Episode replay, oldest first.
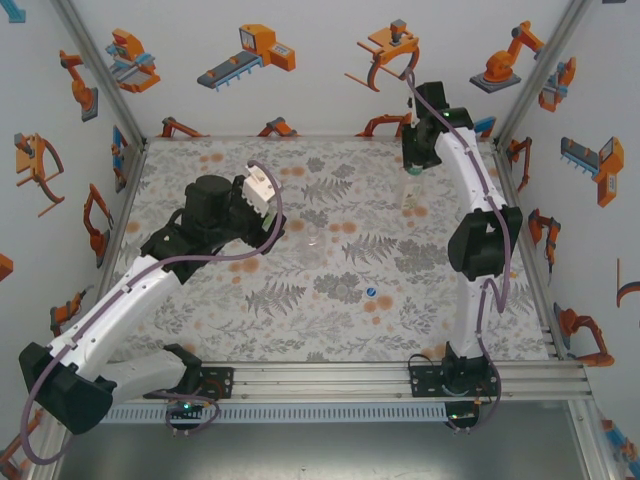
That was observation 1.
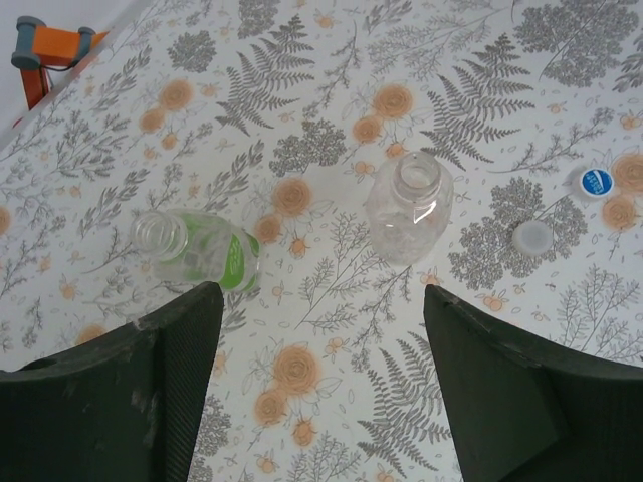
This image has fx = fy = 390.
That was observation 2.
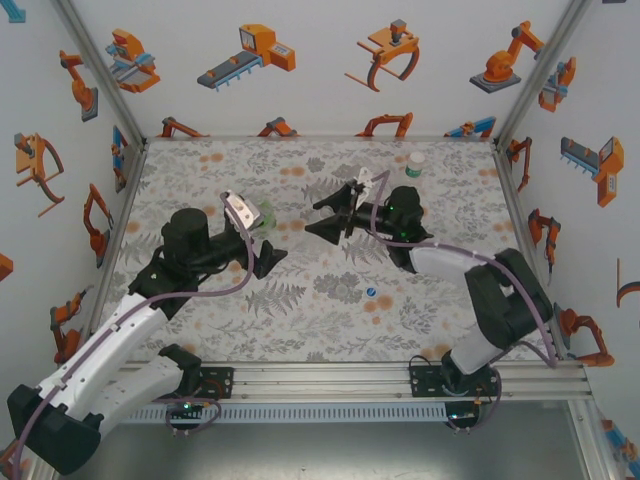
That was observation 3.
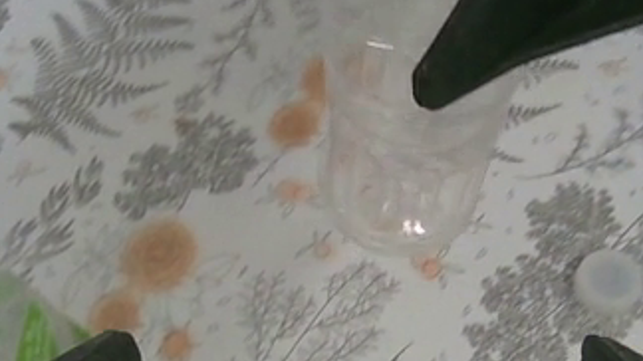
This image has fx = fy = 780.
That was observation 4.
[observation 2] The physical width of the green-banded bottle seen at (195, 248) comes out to 54 mm.
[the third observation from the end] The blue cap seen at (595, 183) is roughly 29 mm across.
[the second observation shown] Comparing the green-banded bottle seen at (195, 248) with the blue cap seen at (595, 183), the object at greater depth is the blue cap.
